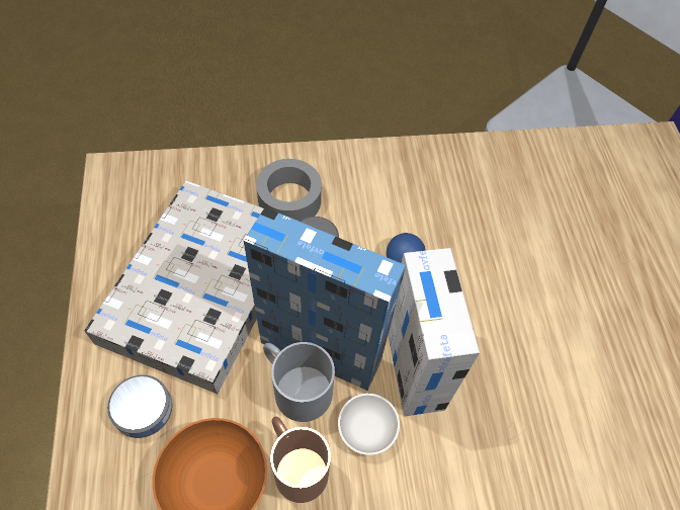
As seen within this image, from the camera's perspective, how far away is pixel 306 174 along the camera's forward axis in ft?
3.662

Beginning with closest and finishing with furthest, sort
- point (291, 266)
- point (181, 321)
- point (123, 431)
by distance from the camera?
point (291, 266) → point (123, 431) → point (181, 321)

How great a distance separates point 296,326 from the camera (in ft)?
2.873

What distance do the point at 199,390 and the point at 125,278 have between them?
0.208m

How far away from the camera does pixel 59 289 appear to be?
6.506 feet

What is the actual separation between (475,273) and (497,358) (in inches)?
6.15

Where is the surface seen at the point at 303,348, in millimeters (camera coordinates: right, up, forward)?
(-53, -135, 911)

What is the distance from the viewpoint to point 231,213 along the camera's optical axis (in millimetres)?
1057

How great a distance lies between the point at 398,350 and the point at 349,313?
0.638 feet

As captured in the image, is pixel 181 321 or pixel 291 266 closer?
pixel 291 266

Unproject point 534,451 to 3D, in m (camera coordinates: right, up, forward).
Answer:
(0.289, -0.292, 0.924)

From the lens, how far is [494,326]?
1027 millimetres

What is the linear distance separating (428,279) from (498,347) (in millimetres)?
278

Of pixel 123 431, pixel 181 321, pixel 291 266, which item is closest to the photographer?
pixel 291 266

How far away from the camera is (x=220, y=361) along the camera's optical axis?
0.923 m

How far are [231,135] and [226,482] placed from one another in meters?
1.654

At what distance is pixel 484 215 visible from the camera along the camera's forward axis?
44.92 inches

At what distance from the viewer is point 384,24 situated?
268.4cm

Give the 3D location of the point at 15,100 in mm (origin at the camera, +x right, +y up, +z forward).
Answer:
(-1201, 572, 2375)

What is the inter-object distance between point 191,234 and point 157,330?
173 millimetres

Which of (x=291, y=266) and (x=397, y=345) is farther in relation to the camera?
(x=397, y=345)

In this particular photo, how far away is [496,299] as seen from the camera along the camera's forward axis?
3.455ft
